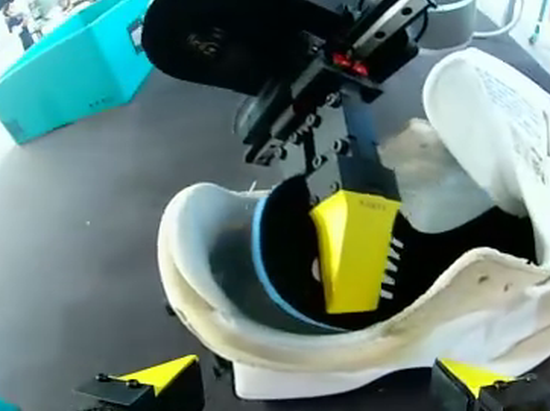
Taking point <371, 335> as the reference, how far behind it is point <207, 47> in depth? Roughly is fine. ~32 millimeters.
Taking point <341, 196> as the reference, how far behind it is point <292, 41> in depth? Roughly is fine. ~33 millimeters.
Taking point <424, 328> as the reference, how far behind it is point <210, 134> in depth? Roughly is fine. ~234 millimeters.
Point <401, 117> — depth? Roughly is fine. ~298 millimeters.
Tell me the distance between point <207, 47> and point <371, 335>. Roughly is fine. ~136 millimeters.
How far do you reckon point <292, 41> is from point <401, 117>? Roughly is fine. ~205 millimeters.
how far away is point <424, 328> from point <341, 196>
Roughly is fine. ~55 millimeters.
